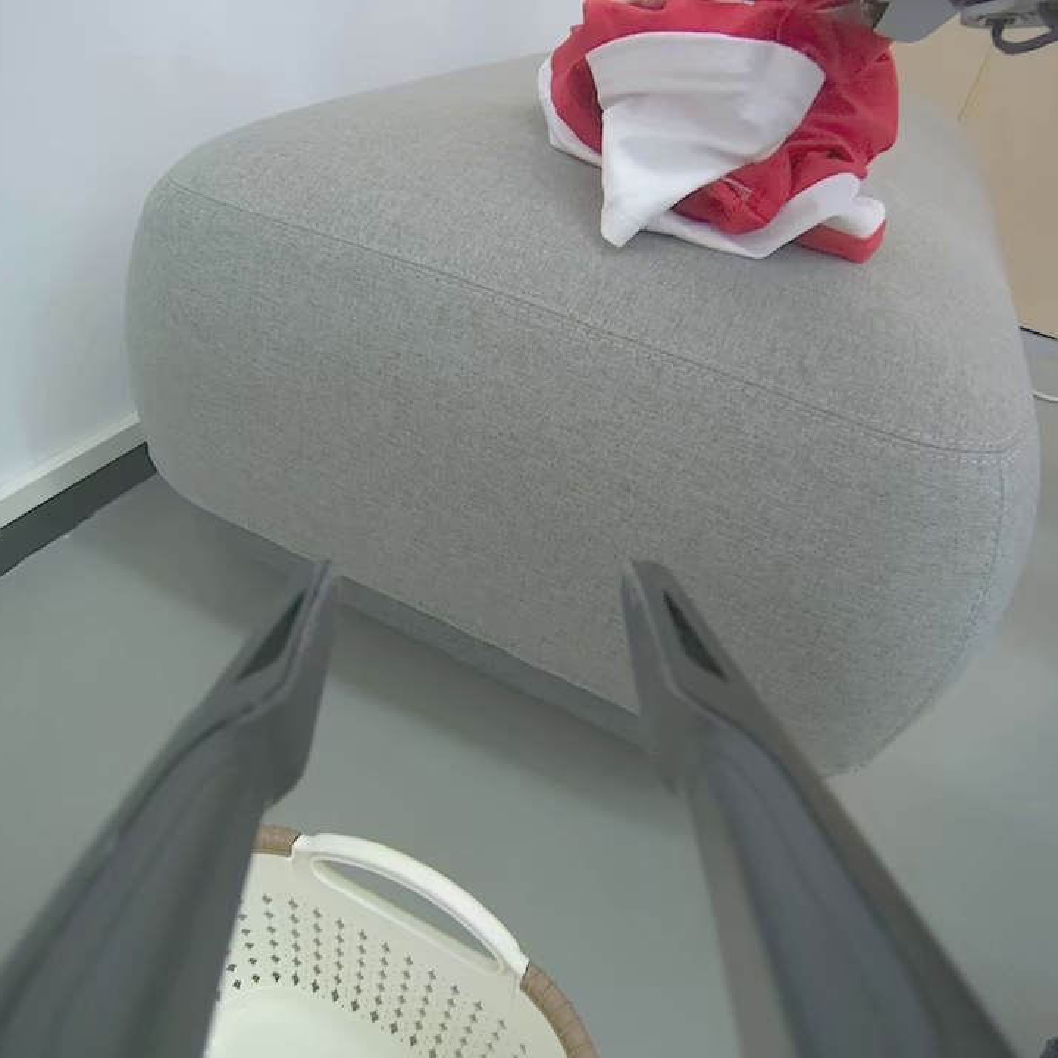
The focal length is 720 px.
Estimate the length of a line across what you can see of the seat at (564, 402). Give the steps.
Real size ≈ 52.2 cm
Endpoints: (130, 354), (1040, 455)
Size in pixels = sqrt((1040 - 130)^2 + (455 - 354)^2) = 916 px
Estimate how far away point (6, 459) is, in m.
0.563
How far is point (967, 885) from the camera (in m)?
0.492
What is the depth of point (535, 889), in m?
0.463
